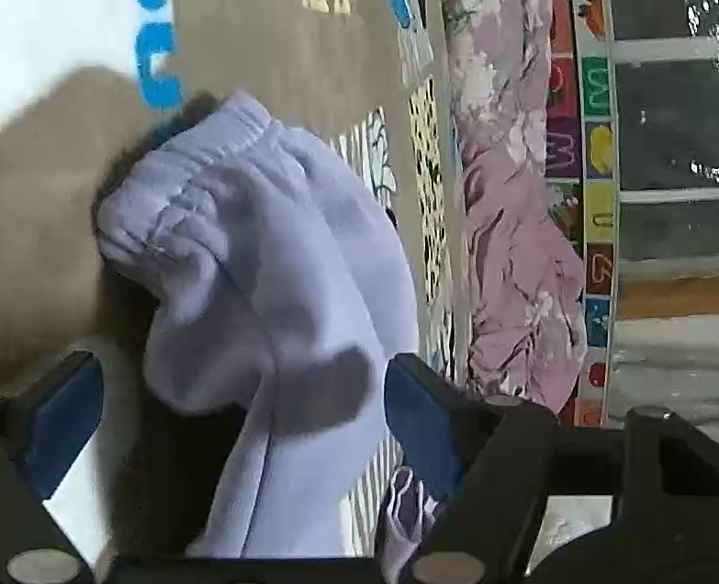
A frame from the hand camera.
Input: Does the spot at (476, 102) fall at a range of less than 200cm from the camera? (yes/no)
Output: Yes
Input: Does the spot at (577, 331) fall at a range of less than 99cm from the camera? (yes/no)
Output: No
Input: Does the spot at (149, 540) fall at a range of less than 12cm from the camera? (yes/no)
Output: No
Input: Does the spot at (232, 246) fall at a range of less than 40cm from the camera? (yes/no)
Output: Yes
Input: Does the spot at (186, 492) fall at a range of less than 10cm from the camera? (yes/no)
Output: No
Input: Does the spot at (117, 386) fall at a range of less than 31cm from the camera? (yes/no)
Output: Yes
